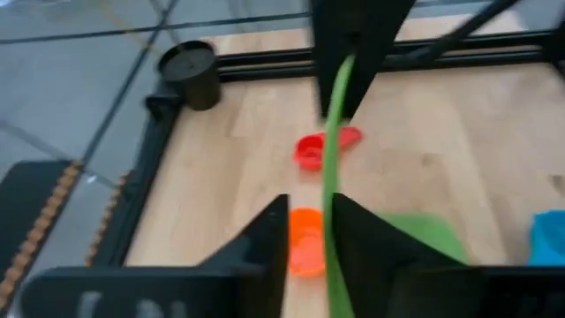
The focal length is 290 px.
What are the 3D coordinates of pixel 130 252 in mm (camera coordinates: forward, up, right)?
(439, -140, -239)

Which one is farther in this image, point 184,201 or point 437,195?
point 184,201

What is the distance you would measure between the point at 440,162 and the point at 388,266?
44.9 cm

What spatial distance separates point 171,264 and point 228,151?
0.210 metres

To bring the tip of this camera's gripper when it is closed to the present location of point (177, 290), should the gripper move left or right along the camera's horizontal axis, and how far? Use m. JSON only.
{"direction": "left", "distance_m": 0.024}

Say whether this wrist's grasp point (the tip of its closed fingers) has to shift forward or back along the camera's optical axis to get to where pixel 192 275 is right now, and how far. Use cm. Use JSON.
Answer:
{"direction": "back", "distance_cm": 7.5}

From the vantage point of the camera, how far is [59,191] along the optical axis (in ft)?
5.299

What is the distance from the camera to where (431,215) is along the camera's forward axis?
40.6cm

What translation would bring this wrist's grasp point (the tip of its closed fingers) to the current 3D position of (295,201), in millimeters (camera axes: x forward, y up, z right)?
(340, -44, 6)

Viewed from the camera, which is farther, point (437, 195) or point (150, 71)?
point (150, 71)

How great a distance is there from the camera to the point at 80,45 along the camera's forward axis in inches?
101.78

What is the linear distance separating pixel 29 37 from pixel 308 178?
3.701 meters

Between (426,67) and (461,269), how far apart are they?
622 millimetres

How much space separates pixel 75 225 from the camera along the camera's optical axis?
147.5cm

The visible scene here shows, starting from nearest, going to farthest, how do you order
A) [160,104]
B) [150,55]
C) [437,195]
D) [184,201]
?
[437,195], [184,201], [160,104], [150,55]

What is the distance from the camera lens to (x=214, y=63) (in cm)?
52.8

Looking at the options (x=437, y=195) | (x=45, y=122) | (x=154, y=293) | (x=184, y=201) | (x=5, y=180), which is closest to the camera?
(x=154, y=293)

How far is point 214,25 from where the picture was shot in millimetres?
2466

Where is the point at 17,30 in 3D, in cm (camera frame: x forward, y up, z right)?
(291.9, 134.9, -275.1)

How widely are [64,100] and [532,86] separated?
2.706 meters

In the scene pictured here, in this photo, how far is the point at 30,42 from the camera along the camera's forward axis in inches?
107.81

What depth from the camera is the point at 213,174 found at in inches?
19.71

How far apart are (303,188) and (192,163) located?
211mm

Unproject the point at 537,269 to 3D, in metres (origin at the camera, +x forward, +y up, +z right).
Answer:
(0.035, -0.013, 0.032)

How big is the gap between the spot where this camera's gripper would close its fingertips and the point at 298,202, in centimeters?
34.2

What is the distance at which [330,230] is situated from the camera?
0.099 m

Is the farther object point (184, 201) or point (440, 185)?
point (184, 201)
